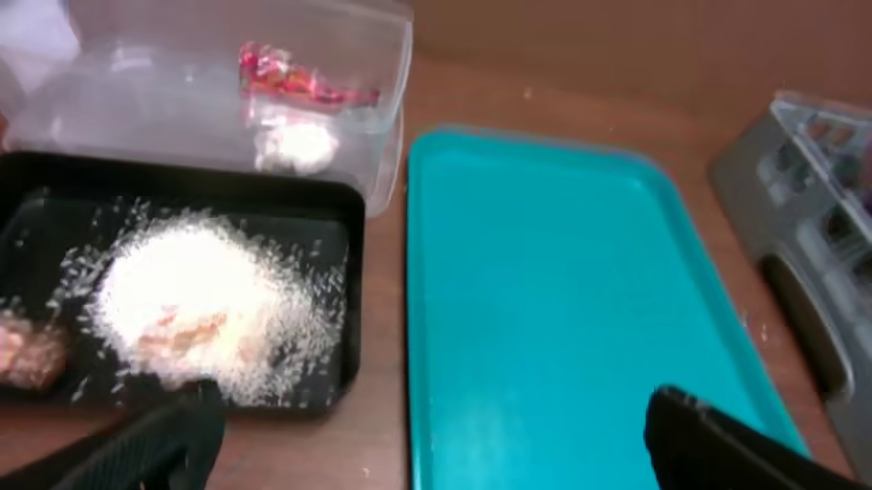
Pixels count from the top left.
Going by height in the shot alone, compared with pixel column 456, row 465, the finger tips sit higher.
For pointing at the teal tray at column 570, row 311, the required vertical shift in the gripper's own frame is down.
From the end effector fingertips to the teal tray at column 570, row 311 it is 31.1 centimeters.
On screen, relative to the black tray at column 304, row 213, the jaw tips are lower.
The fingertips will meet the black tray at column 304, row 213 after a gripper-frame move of 11.4 centimeters to the left, 6.8 centimeters down and 28.1 centimeters forward.
